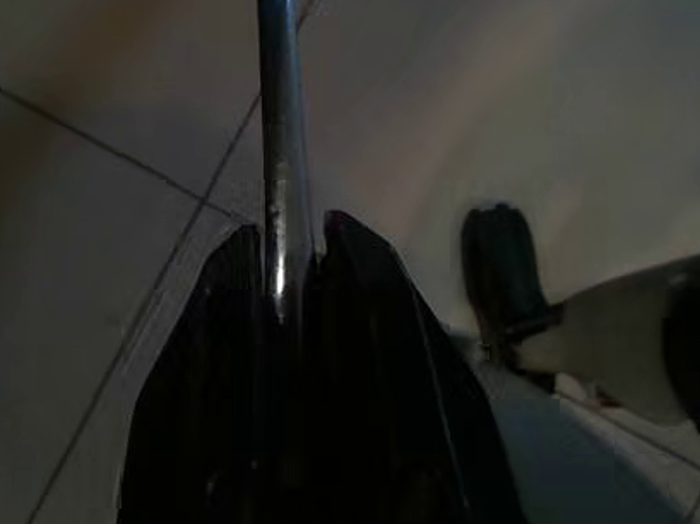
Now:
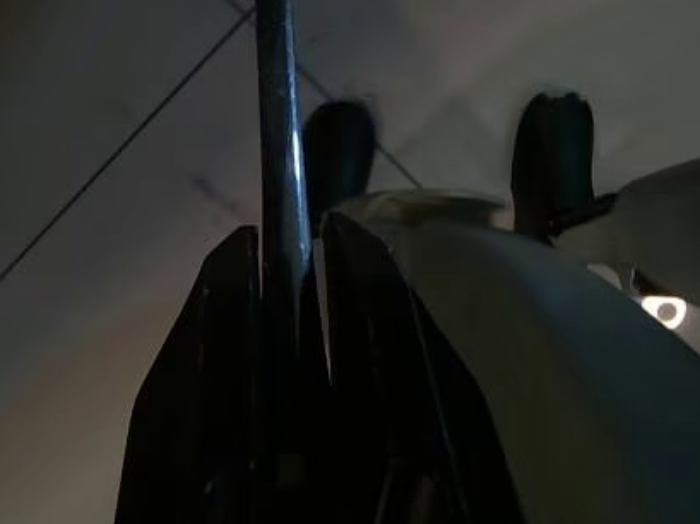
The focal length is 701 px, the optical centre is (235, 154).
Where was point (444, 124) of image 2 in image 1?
hidden
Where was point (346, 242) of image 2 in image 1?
on the gripper
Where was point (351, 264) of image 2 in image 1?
on the gripper
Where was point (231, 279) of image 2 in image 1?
on the gripper
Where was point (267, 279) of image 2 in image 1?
on the gripper
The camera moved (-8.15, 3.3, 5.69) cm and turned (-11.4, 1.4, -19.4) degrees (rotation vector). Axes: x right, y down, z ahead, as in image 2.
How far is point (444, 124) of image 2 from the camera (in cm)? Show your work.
Same point in image 1: hidden, so can't triangulate
Estimated depth ~ 63.8 cm
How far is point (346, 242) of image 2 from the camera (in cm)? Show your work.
Same point in image 1: it moves with the camera, so can't triangulate
Estimated depth ~ 9.3 cm
